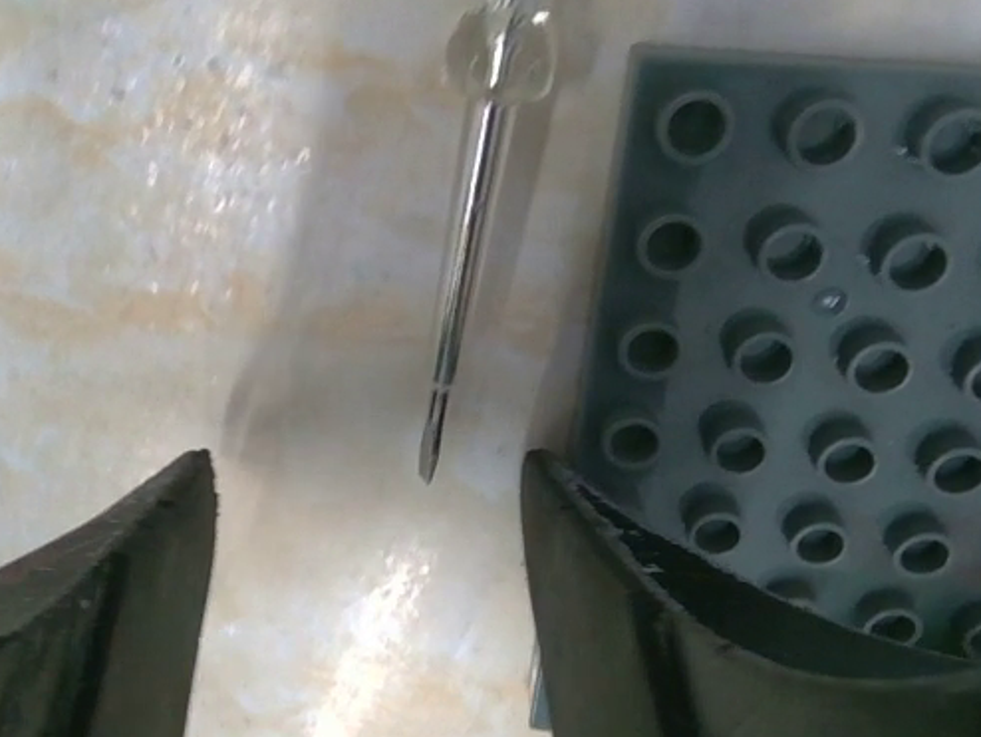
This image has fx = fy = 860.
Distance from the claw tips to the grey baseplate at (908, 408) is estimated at 8.6 centimetres.
